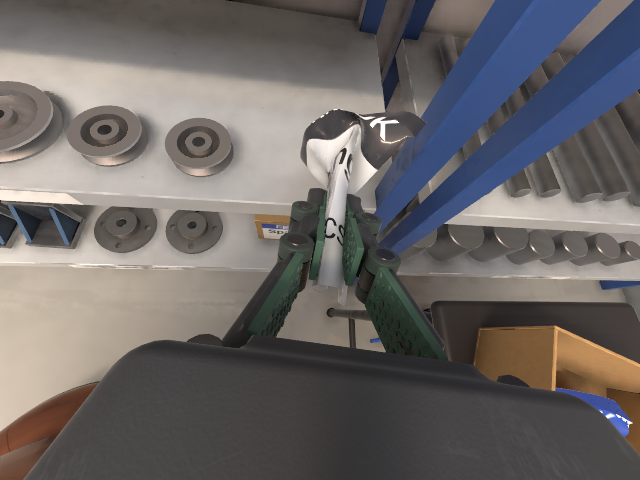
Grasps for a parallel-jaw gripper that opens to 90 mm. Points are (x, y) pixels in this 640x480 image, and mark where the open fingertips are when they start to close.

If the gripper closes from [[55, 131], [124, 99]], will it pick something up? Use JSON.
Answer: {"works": false, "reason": "slips"}

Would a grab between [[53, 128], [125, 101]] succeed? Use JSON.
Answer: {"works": false, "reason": "slips"}

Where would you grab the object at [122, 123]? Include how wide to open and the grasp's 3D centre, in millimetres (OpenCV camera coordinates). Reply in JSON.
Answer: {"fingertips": [[76, 156], [145, 123]], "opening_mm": 90, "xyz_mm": [-268, -130, 323]}

